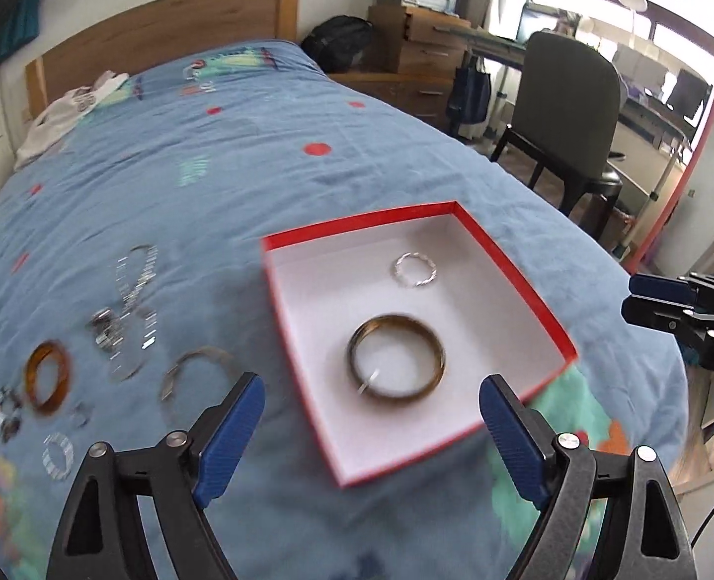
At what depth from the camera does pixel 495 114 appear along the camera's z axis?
1515 millimetres

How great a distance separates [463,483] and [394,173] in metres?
0.376

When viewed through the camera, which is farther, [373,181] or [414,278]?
[373,181]

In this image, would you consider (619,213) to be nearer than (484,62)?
Yes

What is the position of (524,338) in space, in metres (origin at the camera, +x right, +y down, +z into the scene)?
(0.154, 0.045, 0.250)

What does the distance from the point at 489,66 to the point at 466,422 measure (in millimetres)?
1914

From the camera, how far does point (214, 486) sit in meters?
0.063

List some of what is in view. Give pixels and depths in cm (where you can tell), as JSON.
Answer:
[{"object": "red-rimmed white box", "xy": [510, 272], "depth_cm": 25.8}, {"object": "amber bangle", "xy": [48, 376]}, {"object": "thin silver hoop", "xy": [194, 382]}, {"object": "twisted silver bracelet", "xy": [415, 270]}, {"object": "small beaded ring", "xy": [58, 455]}, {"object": "dark brown bangle", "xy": [396, 363]}]

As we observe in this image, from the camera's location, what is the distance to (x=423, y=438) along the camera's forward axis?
19.5 centimetres

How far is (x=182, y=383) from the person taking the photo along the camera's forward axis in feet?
0.658

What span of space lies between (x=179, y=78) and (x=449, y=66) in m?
1.442

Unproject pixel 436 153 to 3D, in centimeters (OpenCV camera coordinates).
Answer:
(13.1, -23.1, 46.7)

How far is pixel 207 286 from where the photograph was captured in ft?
0.842

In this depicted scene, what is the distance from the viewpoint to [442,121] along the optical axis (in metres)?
1.690

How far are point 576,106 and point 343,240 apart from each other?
94.3 cm

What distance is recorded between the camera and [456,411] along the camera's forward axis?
8.18 inches

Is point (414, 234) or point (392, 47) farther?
point (392, 47)

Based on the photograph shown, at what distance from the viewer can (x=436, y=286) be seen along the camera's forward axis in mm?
283
